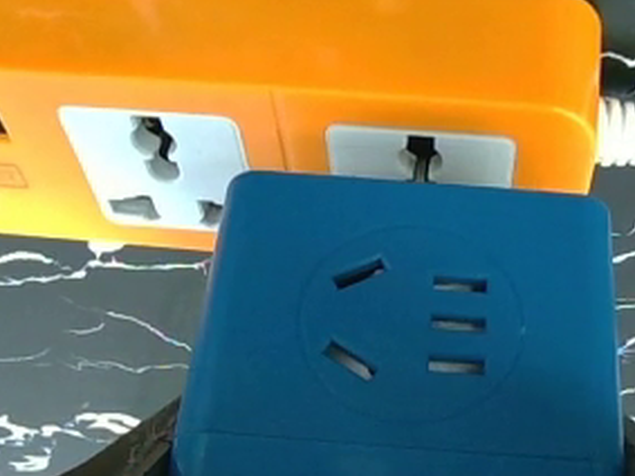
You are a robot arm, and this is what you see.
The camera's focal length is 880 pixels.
Q1. farther from camera: pixel (609, 371) than pixel (606, 19)?
A1. No

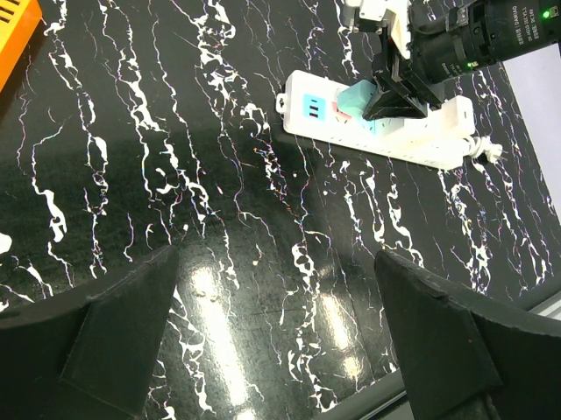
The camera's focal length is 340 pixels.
Q2. farther from camera: pixel (252, 166) than pixel (171, 324)?
A2. Yes

